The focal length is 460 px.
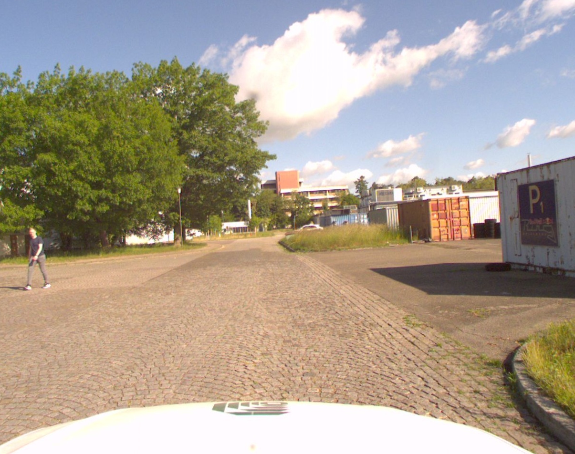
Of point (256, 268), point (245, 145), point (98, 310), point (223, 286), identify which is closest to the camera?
point (98, 310)

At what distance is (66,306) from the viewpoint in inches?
393

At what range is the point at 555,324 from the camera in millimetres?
5788

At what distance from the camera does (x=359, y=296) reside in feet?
32.9

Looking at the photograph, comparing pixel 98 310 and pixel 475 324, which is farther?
pixel 98 310

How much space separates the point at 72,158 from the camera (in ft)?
88.2

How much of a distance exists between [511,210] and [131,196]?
2269 cm

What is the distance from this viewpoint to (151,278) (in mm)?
15578

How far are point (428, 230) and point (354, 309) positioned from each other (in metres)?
21.3

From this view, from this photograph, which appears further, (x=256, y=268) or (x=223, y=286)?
(x=256, y=268)

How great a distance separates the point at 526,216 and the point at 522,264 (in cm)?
129

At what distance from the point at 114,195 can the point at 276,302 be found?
27.9 metres

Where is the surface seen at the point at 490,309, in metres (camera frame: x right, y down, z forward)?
(3.20, 1.31, 7.77)

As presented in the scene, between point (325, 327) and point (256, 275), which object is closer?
point (325, 327)

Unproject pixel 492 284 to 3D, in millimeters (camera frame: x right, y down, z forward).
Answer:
(4252, 1196, 10260)

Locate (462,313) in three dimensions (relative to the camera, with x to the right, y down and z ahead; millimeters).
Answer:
(2672, 1335, 7539)

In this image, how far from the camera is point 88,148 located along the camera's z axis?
30822 millimetres

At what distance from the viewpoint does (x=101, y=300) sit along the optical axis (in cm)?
1062

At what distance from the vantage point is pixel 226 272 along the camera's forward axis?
16.5m

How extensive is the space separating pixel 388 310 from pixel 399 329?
1.60 meters

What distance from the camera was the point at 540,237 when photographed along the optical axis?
38.0ft

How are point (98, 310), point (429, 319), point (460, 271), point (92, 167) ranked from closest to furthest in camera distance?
1. point (429, 319)
2. point (98, 310)
3. point (460, 271)
4. point (92, 167)

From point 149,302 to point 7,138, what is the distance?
2893cm
